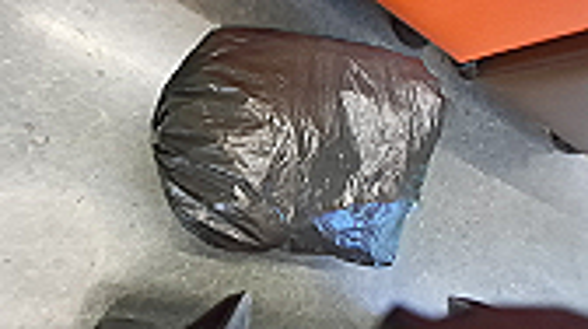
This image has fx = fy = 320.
Q: Could a parallel gripper set to 14 cm close around the trash bag?
A. No B. Yes
A: A
